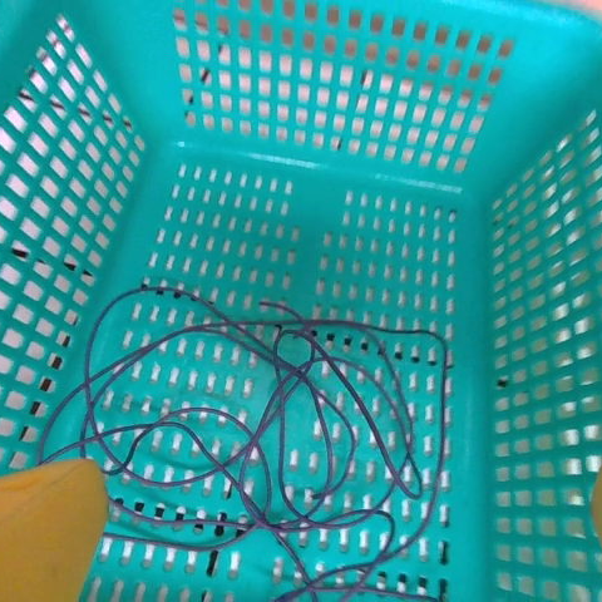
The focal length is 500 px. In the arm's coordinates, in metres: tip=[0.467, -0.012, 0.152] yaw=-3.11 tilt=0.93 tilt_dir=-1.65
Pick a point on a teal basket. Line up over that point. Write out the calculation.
Teal basket: pixel (435, 166)
Spot straight below the gripper: (303, 520)
Offset right in the image ~ 0.071 m
Offset up in the image ~ 0.192 m
Image right, in the arm's axes = (cos(yaw), sin(yaw)) = (cos(-3.11), sin(-3.11)) = (-1.000, -0.032)
Image up, in the arm's axes = (-sin(yaw), cos(yaw)) = (0.032, -1.000)
Move = offset right * image right + offset up * image up = 0.071 * (-1.000, -0.032) + 0.192 * (0.032, -1.000) = (-0.065, -0.194) m
New position = tip + move = (0.467, -0.012) + (-0.065, -0.194) = (0.402, -0.206) m
Length of the move = sqrt((-0.065)**2 + (-0.194)**2) = 0.205 m
Lined up already (within 0.02 m)? 0.205 >= 0.02, so no
